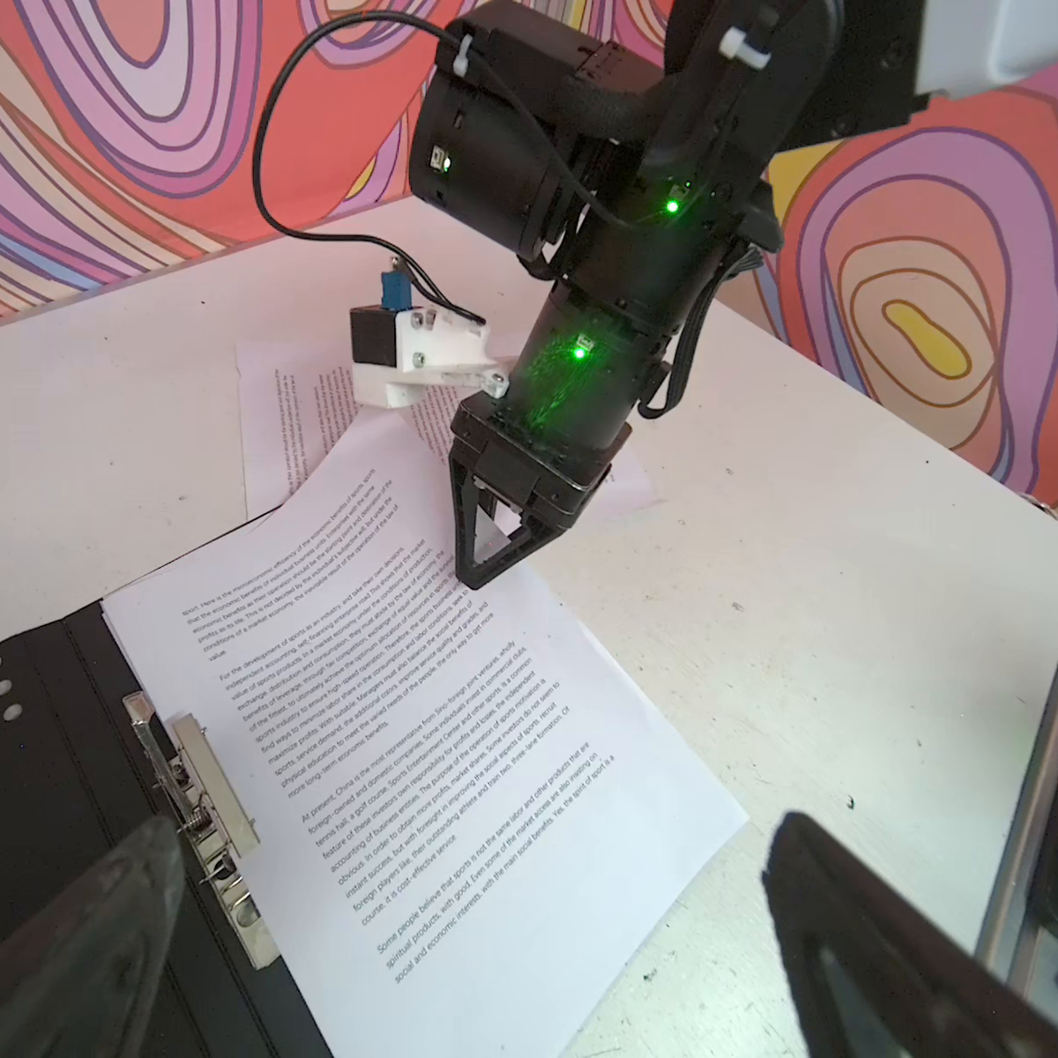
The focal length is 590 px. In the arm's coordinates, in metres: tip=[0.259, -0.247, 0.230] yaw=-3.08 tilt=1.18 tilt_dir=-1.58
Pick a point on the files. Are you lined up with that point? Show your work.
Files: pixel (443, 733)
Where the gripper would land, going straight down: (387, 990)
Offset right in the image ≈ 0.022 m
Offset up in the image ≈ 0.106 m
Image right, in the arm's axes = (cos(yaw), sin(yaw)) = (cos(-3.08), sin(-3.08)) = (-0.998, -0.062)
Image up, in the arm's axes = (-sin(yaw), cos(yaw)) = (0.062, -0.998)
Move = offset right × image right + offset up × image up = 0.022 × (-0.998, -0.062) + 0.106 × (0.062, -0.998) = (-0.015, -0.107) m
New position = tip + move = (0.259, -0.247) + (-0.015, -0.107) = (0.244, -0.354) m
Distance to move = √((-0.015)² + (-0.107)²) = 0.108 m
Lined up (within 0.02 m)? 0.108 ≥ 0.02, so no
